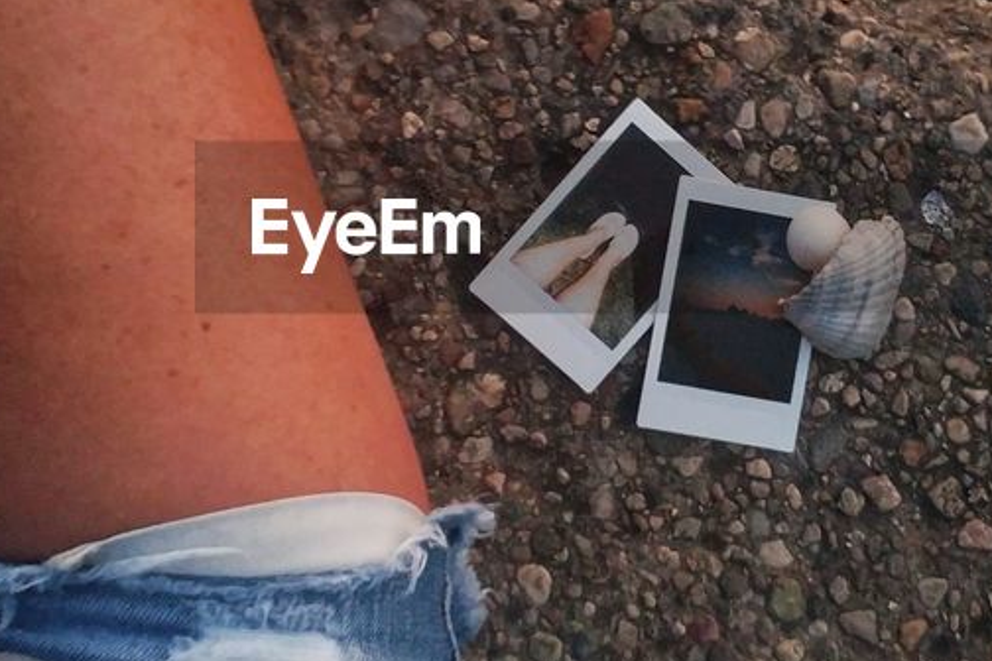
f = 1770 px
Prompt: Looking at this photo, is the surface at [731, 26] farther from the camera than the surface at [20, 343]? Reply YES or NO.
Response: YES

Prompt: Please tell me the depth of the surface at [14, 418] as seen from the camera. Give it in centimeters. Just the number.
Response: 42.1

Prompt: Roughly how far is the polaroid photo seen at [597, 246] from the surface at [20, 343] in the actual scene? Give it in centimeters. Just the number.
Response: 22.9

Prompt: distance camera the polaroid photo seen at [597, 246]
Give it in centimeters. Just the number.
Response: 60.1

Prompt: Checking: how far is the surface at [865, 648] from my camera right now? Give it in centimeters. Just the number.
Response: 58.1

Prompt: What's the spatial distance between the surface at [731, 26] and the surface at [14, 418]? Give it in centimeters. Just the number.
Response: 28.7

